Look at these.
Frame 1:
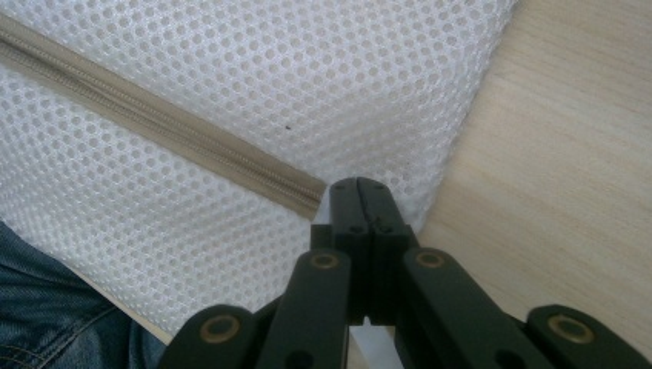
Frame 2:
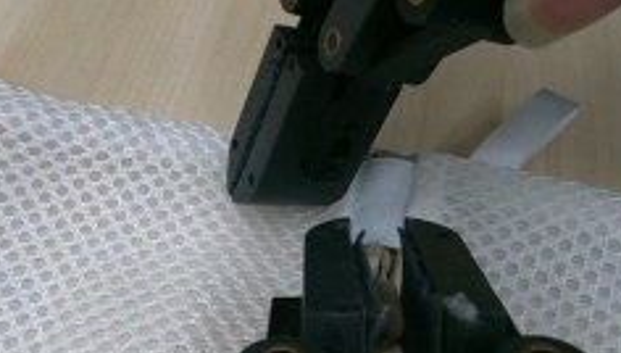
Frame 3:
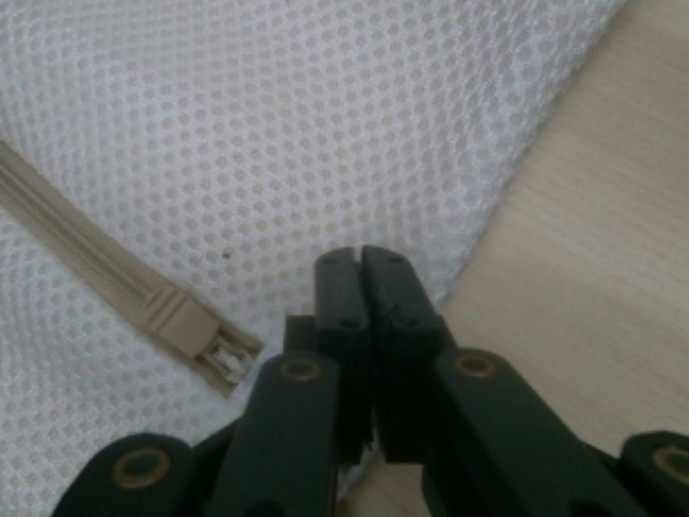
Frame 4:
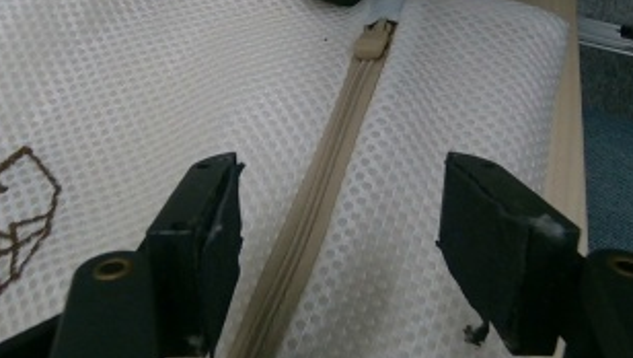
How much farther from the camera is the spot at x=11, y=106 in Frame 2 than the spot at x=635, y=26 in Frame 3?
0.036 m
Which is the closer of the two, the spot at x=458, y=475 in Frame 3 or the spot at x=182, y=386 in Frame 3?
the spot at x=458, y=475 in Frame 3
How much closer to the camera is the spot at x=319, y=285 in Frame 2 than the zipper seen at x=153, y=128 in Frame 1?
0.055 m
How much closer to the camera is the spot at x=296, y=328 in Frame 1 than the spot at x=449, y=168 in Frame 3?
0.048 m
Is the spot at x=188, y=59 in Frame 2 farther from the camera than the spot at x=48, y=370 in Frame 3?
yes
